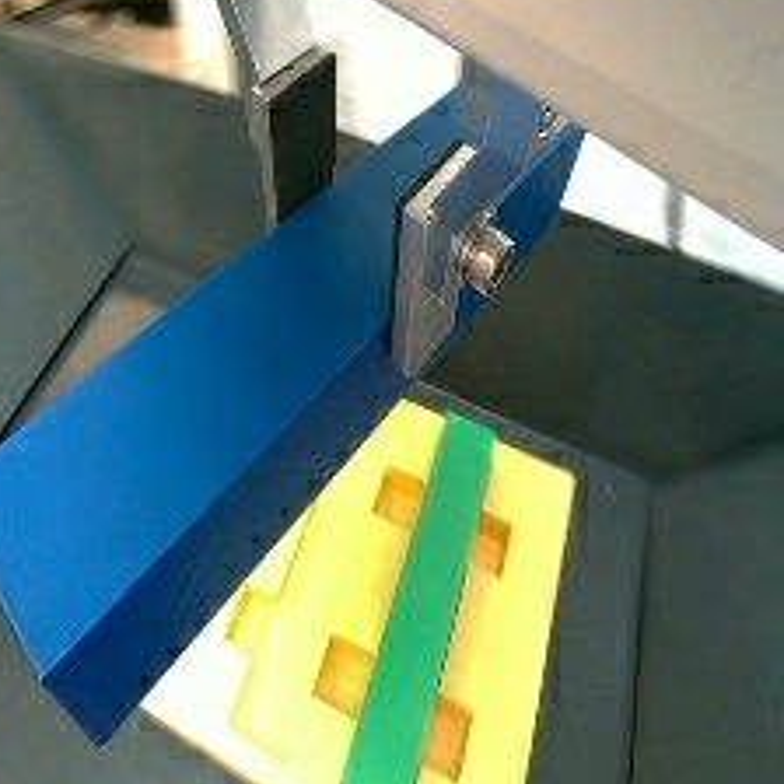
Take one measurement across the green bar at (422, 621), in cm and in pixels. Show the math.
True size ≈ 3.7 cm
Edges: (391, 614), (453, 628)
Size in the image = √((453 − 391)² + (628 − 614)²) = 64 px
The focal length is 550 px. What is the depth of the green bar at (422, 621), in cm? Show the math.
Distance from the camera = focal length × true size / size in the image = 550 × 3.7 / 64 = 31.8 cm
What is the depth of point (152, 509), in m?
0.12
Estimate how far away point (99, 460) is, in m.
0.12
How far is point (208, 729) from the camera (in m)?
0.33
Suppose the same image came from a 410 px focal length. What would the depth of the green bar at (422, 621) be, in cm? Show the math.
Distance from the camera = focal length × true size / size in the image = 410 × 3.7 / 64 = 23.7 cm
